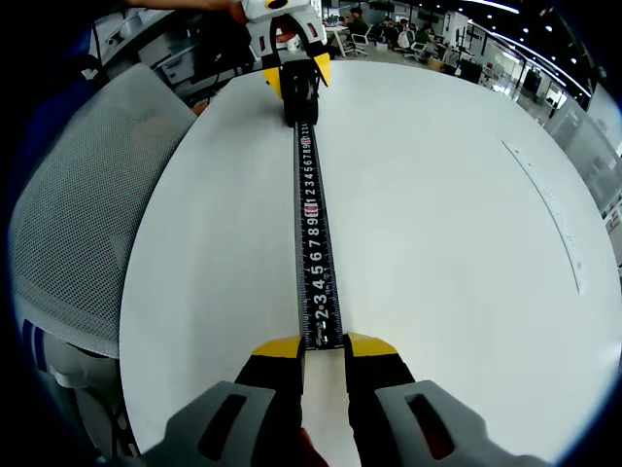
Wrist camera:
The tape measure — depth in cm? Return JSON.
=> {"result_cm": 12.4}
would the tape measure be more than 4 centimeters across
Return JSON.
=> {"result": false}
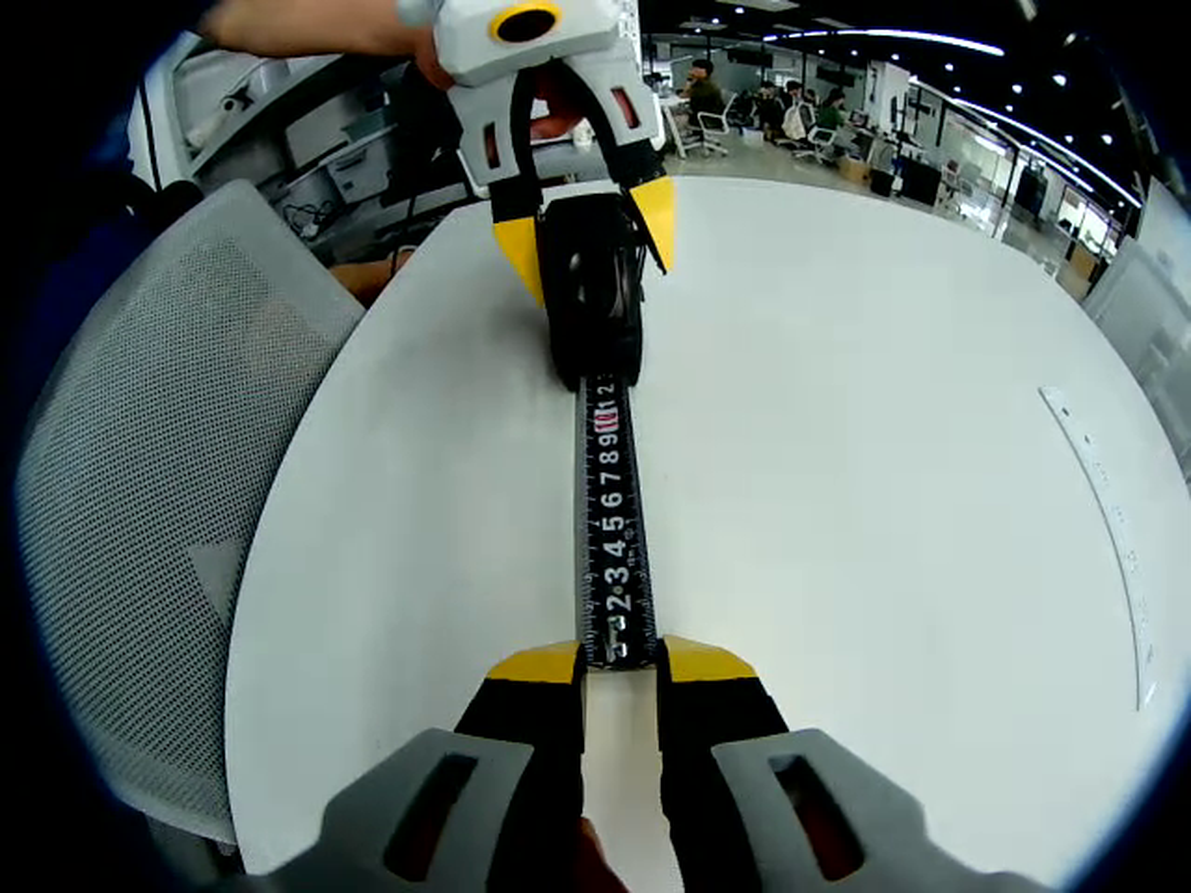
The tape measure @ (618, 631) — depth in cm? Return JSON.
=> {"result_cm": 11.5}
